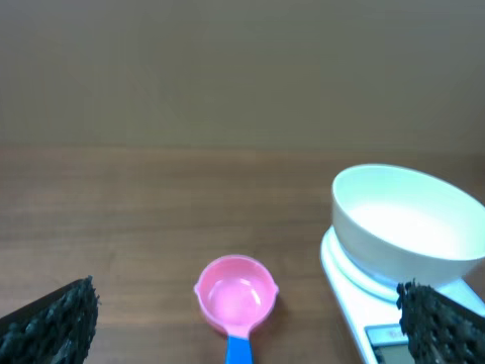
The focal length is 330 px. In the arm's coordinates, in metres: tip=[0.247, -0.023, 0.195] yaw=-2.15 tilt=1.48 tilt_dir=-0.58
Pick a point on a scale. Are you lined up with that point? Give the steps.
Scale: at (367, 297)
Going straight down, the gripper lands: below the image
Error right in the image ≈ 0.130 m
Error up in the image ≈ 0.163 m
Image right, in the arm's axes = (cos(yaw), sin(yaw)) = (cos(-2.15), sin(-2.15)) = (-0.547, -0.837)
Image up, in the arm's axes = (-sin(yaw), cos(yaw)) = (0.837, -0.547)
Move = error right × image right + error up × image up = 0.130 × (-0.547, -0.837) + 0.163 × (0.837, -0.547) = (0.065, -0.198) m
Target = tip + move = (0.247, -0.023) + (0.065, -0.198) = (0.312, -0.221) m
Length of the move = √(0.065² + (-0.198)²) = 0.208 m
Lined up (within 0.02 m)? 0.208 ≥ 0.02, so no
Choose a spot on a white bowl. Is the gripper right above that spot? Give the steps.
White bowl: at (415, 229)
Going straight down, the gripper lands: below the image
Error right in the image ≈ 0.215 m
Error up in the image ≈ 0.259 m
Image right, in the arm's axes = (cos(yaw), sin(yaw)) = (cos(-2.15), sin(-2.15)) = (-0.547, -0.837)
Image up, in the arm's axes = (-sin(yaw), cos(yaw)) = (0.837, -0.547)
Move = error right × image right + error up × image up = 0.215 × (-0.547, -0.837) + 0.259 × (0.837, -0.547) = (0.099, -0.322) m
Target = tip + move = (0.247, -0.023) + (0.099, -0.322) = (0.346, -0.345) m
Length of the move = √(0.099² + (-0.322)²) = 0.337 m
Lined up (within 0.02 m)? 0.337 ≥ 0.02, so no
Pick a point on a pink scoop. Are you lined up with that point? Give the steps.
Pink scoop: at (236, 288)
Going straight down, the gripper lands: below the image
Error right in the image ≈ -0.003 m
Error up in the image ≈ 0.173 m
Image right, in the arm's axes = (cos(yaw), sin(yaw)) = (cos(-2.15), sin(-2.15)) = (-0.547, -0.837)
Image up, in the arm's axes = (-sin(yaw), cos(yaw)) = (0.837, -0.547)
Move = error right × image right + error up × image up = -0.003 × (-0.547, -0.837) + 0.173 × (0.837, -0.547) = (0.146, -0.092) m
Target = tip + move = (0.247, -0.023) + (0.146, -0.092) = (0.393, -0.115) m
Length of the move = √(0.146² + (-0.092)²) = 0.173 m
Lined up (within 0.02 m)? 0.173 ≥ 0.02, so no
